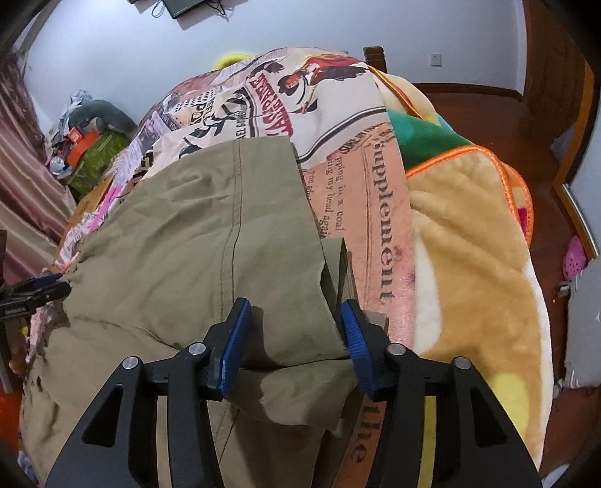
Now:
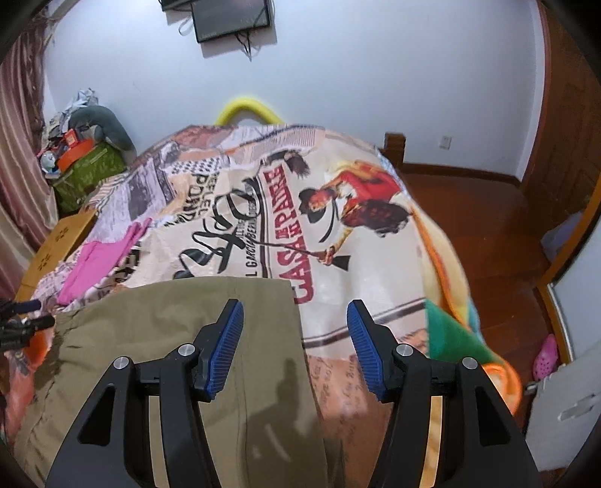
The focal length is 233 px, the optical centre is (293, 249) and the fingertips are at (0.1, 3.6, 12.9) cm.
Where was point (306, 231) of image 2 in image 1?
[286, 102]
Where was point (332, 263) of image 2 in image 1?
[307, 111]
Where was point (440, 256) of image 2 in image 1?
[400, 89]
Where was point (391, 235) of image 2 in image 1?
[349, 79]
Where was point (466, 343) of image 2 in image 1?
[434, 131]
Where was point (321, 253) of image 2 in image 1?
[299, 109]
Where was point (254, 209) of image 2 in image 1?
[245, 107]
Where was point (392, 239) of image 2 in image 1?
[350, 81]
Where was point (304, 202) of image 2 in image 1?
[282, 86]
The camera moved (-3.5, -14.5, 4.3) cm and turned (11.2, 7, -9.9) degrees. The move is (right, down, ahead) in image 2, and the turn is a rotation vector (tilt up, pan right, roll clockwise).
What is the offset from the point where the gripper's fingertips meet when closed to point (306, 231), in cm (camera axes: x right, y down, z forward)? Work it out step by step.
In image 1: (286, 102)
Lens distortion: too large to triangulate
Depth ≈ 30.9 cm
Right of the camera = (x − centre x) × depth / focal length = (306 − 293) × 30.9 / 233 = 1.7 cm
Down from the camera = (y − centre y) × depth / focal length = (231 − 249) × 30.9 / 233 = -2.4 cm
From the fingertips = (right, down, depth) − fingertips = (1.7, -2.4, 30.9) − (0.1, 3.6, 12.9) = (1.6, -6.0, 18.0) cm
Would closing now pinch that exact spot? no
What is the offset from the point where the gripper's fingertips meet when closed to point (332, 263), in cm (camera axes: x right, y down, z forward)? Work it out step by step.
In image 1: (307, 111)
Lens distortion: too large to triangulate
Depth ≈ 26.9 cm
Right of the camera = (x − centre x) × depth / focal length = (332 − 293) × 26.9 / 233 = 4.5 cm
Down from the camera = (y − centre y) × depth / focal length = (263 − 249) × 26.9 / 233 = 1.6 cm
From the fingertips = (right, down, depth) − fingertips = (4.5, 1.6, 26.9) − (0.1, 3.6, 12.9) = (4.4, -2.0, 14.0) cm
Would closing now pinch that exact spot? no
